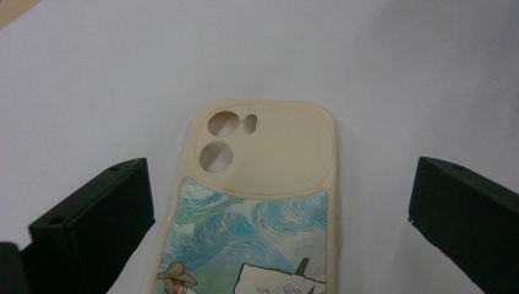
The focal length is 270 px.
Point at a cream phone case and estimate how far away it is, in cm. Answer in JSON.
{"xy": [269, 184], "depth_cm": 13.4}
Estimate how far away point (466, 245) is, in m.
0.068
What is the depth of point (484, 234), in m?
0.064
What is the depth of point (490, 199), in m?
0.063
